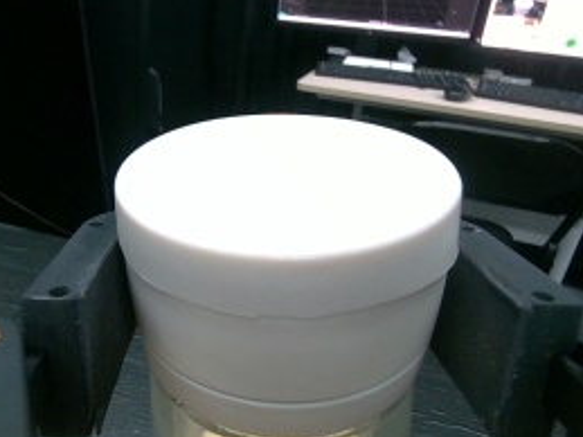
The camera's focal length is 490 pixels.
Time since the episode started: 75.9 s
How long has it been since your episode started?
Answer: It has been 75.9 s since the episode started.
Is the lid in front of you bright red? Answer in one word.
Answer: No
How far is the surface at (104, 116) to the surface at (552, 298)? Roughly is fine.
Answer: about 1.5 m
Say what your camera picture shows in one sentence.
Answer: A white-lidded container sits between two dark gripper jaws, with a computer desk in the background.
Does the surface at (552, 298) fall at a range of less than 0.2 m from the camera?
Answer: yes
Could you tell me how far apart the surface at (1, 260) and the jar @ (286, 278) really are? Roughly is fine.
Answer: about 0.3 m
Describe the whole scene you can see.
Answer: A round container with a white lid stands upright between two dark gripper jaws, above a dark surface. Behind it, a light-coloured desk holds keyboards and a mouse, with lit monitors at the top of the view. The rest of the background is mostly dark.
